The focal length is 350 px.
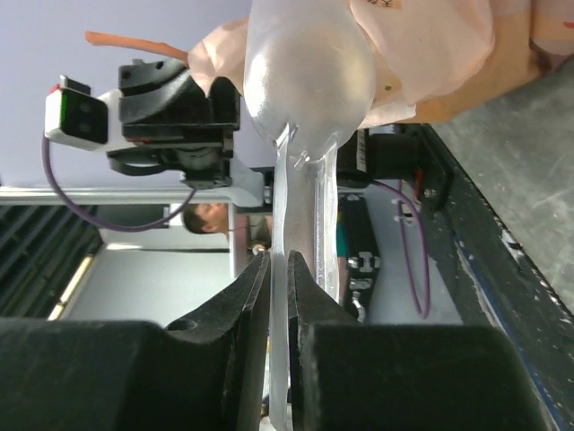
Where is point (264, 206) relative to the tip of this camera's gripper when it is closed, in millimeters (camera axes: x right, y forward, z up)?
(-51, 529, 33)

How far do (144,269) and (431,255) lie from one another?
3.38 meters

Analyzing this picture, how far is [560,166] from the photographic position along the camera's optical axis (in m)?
0.24

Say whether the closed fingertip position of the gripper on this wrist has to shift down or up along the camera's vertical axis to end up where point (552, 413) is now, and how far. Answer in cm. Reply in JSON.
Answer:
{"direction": "down", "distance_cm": 11.9}

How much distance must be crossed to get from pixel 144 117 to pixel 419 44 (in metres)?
0.22

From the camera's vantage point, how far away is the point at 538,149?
257 millimetres

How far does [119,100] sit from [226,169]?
0.19 m

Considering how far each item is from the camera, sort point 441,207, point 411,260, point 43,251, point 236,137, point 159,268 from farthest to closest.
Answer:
point 159,268 > point 43,251 > point 236,137 > point 411,260 > point 441,207

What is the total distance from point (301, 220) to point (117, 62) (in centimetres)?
69.7

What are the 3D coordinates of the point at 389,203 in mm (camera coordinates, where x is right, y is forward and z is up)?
(169, 619, 18)

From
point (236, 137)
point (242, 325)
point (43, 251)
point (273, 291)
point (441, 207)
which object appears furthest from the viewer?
point (43, 251)

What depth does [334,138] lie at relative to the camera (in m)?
0.15

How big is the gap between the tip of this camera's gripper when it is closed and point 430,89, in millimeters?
111

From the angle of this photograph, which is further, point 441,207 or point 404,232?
point 404,232

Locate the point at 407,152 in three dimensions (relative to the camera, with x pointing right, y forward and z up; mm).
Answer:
(147, 452, 79)

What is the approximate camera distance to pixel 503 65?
0.718ft

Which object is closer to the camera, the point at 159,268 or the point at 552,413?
the point at 552,413

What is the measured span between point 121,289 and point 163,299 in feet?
1.41

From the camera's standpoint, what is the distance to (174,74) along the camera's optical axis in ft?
0.91

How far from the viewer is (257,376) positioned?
7.7 cm

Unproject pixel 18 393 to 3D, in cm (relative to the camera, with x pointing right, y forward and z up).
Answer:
(-2.3, 3.0, -1.5)

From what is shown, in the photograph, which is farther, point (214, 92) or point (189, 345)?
point (214, 92)

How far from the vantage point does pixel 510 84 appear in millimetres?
235

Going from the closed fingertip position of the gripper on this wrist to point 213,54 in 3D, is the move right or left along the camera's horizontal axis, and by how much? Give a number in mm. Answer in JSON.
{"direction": "left", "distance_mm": 45}

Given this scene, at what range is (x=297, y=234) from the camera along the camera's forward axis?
144mm

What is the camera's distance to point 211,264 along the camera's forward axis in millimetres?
3461

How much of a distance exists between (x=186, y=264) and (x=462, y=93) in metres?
3.46
